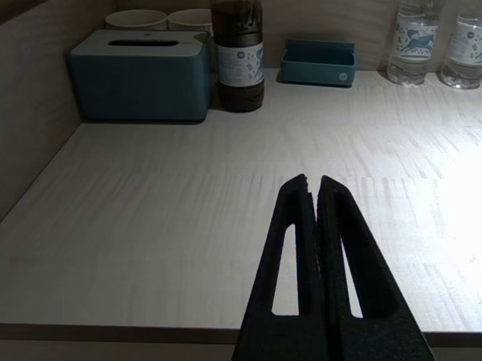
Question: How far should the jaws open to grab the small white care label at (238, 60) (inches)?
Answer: 2.3

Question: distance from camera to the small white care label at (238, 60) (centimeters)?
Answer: 53.9

